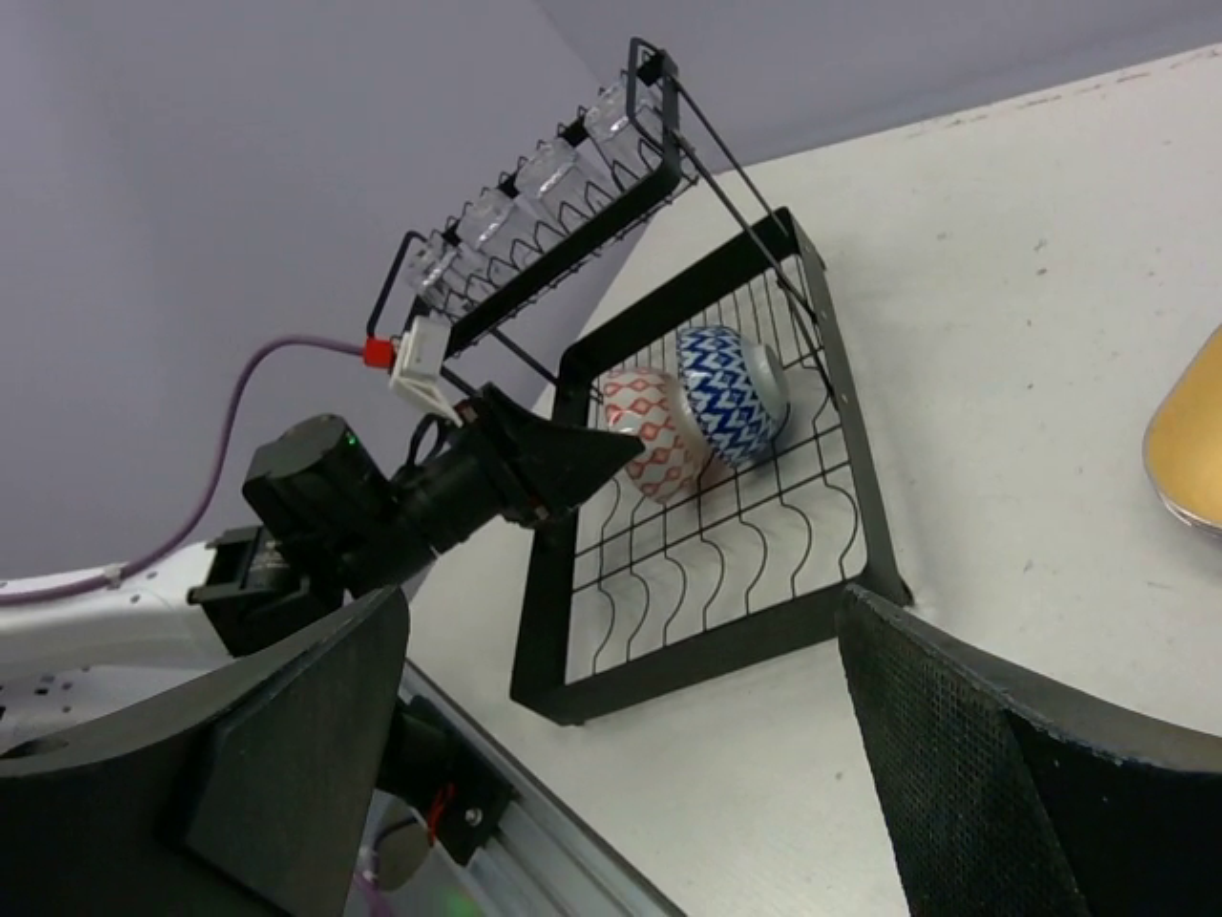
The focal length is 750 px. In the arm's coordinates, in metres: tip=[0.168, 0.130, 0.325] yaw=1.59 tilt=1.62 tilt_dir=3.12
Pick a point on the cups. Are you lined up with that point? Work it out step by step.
Cups: at (535, 191)
Going straight down, the gripper lands at: (1099, 883)
Gap right in the picture ≈ -0.132 m
Gap up in the picture ≈ 0.414 m
Picture right, in the arm's axes = (cos(yaw), sin(yaw)) = (cos(1.59), sin(1.59)) = (-0.019, 1.000)
Picture up, in the arm's axes = (-sin(yaw), cos(yaw)) = (-1.000, -0.019)
Move = gap right × picture right + gap up × picture up = -0.132 × (-0.019, 1.000) + 0.414 × (-1.000, -0.019) = (-0.411, -0.140) m
New position = tip + move = (0.168, 0.130) + (-0.411, -0.140) = (-0.243, -0.010) m
Distance to move = √((-0.411)² + (-0.140)²) = 0.434 m
Lined up (within 0.02 m)? 0.434 ≥ 0.02, so no
